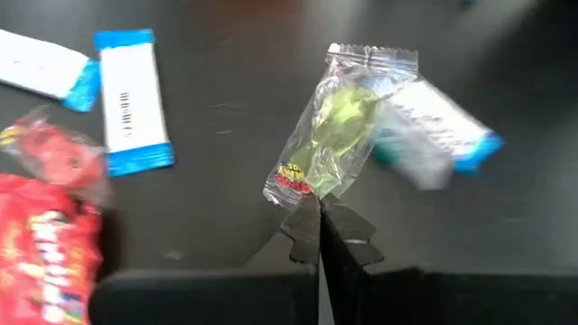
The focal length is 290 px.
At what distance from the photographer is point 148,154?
0.563 ft

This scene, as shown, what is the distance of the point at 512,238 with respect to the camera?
0.19 m

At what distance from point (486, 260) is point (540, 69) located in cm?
17.4

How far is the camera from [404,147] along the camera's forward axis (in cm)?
19.4

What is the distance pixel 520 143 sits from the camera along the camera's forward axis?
0.703 ft

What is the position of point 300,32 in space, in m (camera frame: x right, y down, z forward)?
(0.010, -0.097, 0.220)

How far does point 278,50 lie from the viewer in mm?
212

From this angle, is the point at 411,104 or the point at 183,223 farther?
the point at 411,104

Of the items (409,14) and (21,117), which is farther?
(409,14)

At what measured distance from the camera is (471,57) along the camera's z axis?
236 mm

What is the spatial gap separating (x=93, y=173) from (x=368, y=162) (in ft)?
0.53

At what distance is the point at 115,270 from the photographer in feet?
0.50

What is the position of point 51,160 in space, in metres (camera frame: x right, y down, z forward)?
(-0.122, 0.000, 0.150)

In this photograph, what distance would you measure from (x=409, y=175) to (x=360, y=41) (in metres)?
0.11

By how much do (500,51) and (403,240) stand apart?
0.19m

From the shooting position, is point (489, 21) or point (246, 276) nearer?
point (246, 276)

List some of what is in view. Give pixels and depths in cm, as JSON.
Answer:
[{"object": "green candy", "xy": [339, 131], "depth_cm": 12.0}]

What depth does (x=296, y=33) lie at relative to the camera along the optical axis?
0.22 meters
